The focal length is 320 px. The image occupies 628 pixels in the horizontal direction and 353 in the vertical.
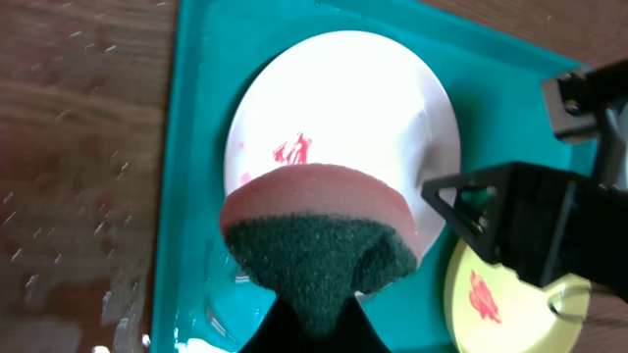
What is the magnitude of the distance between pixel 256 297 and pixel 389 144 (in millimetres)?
153

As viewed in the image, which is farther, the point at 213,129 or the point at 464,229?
the point at 464,229

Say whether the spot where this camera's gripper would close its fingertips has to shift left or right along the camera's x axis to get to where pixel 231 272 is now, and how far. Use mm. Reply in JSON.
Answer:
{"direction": "left", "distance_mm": 57}

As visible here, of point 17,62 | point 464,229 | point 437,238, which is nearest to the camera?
point 17,62

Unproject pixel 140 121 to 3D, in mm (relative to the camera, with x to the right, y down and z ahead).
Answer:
(-105, -34, 191)

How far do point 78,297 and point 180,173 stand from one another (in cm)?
9.6

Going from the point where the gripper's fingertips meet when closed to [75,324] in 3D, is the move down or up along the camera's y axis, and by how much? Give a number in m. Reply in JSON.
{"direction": "down", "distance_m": 0.055}

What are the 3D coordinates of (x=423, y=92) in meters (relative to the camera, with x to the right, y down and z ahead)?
(0.087, -0.068, 0.255)

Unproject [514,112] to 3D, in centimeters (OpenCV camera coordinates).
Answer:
(19.2, -6.3, 30.4)

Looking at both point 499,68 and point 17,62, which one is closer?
point 17,62

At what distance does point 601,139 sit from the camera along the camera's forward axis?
0.181m

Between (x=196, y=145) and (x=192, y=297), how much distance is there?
10.2 centimetres

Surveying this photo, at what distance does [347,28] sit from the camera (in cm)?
23.0

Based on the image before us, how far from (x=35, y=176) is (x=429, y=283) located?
0.986 ft

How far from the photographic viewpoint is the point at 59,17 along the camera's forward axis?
0.170 metres

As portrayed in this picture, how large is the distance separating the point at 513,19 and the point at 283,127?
24.4 cm

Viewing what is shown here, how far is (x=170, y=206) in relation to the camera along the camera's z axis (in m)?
0.200

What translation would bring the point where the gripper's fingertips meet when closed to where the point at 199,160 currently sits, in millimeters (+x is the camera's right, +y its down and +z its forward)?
(-73, -45, 108)

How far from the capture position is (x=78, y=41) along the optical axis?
17.5cm

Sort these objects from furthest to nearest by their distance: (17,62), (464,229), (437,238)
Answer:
(437,238) > (464,229) > (17,62)

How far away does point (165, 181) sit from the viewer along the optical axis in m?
0.194

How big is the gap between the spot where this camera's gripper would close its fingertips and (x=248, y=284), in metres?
0.146

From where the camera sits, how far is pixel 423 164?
0.267 m

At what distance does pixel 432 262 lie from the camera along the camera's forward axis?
0.288 metres

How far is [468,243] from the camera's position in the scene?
221 mm

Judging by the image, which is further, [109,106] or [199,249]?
[199,249]

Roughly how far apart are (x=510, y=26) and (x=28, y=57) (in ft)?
1.186
